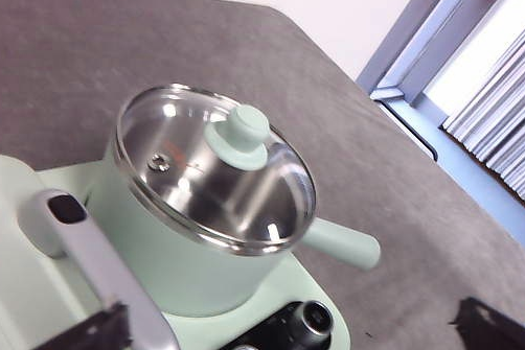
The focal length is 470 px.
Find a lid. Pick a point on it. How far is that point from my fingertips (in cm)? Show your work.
Where the fingertips would meet: pixel (298, 315), depth ≈ 12.3 cm
Lid: pixel (215, 171), depth ≈ 32.8 cm
Ahead = object depth - fingertip depth = 32.8 - 12.3 = 20.5 cm
Right of the fingertips ≈ -5.5 cm
Down from the fingertips ≈ -5.0 cm
Straight-line distance = √(ahead² + right² + down²) = √(20.5² + (-5.5)² + (-5.0)²) = 21.8 cm
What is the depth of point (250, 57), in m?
0.827
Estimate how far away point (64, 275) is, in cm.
28.2
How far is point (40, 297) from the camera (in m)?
0.268
